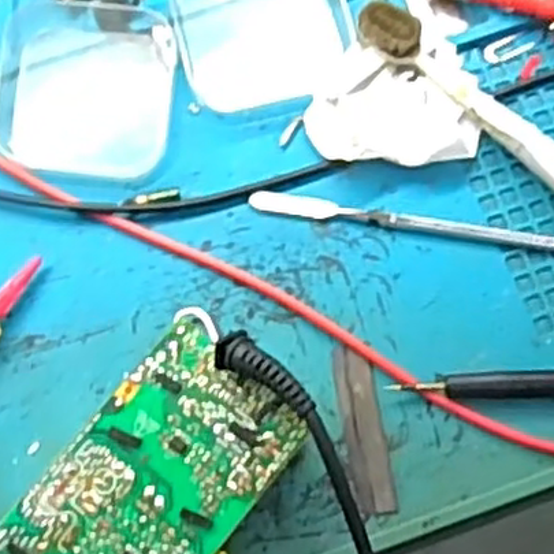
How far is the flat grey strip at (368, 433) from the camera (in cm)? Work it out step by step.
Endpoints: (347, 349), (378, 518)
Physical span ≈ 5.8 cm
Span in pixels = √((378 − 347)² + (518 − 349)²) = 172 px
Focal length ≈ 900 px
Depth = focal length × physical span / span in pixels = 900 × 5.8 / 172 = 30.3 cm
